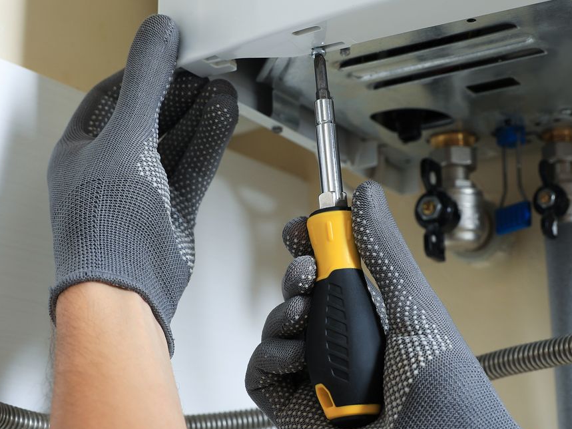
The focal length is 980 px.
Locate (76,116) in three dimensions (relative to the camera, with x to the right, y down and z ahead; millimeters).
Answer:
(-149, -70, 717)

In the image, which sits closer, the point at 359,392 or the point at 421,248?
the point at 359,392

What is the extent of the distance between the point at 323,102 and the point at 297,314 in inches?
6.2

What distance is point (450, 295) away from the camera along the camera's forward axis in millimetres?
899

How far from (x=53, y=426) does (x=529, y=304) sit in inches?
19.1

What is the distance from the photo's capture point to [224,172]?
891mm

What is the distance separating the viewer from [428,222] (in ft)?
2.68

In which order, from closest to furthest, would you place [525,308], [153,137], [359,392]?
[359,392] < [153,137] < [525,308]

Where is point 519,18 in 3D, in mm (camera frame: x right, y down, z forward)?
(149, -125, 626)

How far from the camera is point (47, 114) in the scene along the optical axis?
0.77m

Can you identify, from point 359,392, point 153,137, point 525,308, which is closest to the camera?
point 359,392

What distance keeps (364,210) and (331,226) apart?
2 cm

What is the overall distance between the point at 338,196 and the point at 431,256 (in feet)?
0.72

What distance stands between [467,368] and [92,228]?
24 cm

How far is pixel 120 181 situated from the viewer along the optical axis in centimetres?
63

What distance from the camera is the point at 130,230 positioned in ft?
2.03

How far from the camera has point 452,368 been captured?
547mm

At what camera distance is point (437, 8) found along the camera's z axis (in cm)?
61

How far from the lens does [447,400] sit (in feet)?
1.76

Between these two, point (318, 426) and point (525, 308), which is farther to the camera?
point (525, 308)

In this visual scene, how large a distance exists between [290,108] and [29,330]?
10.4 inches

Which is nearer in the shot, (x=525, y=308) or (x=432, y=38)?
(x=432, y=38)

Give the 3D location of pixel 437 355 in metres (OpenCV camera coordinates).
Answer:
(0.09, 0.08, 0.55)
